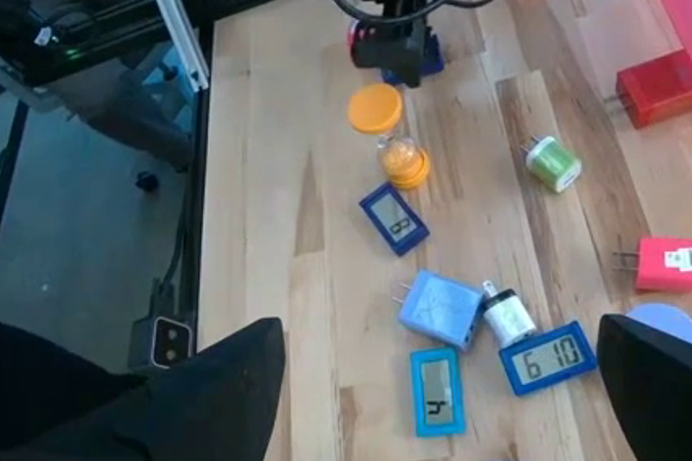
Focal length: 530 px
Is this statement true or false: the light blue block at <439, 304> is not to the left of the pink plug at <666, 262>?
false
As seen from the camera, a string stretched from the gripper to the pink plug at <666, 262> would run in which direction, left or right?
right
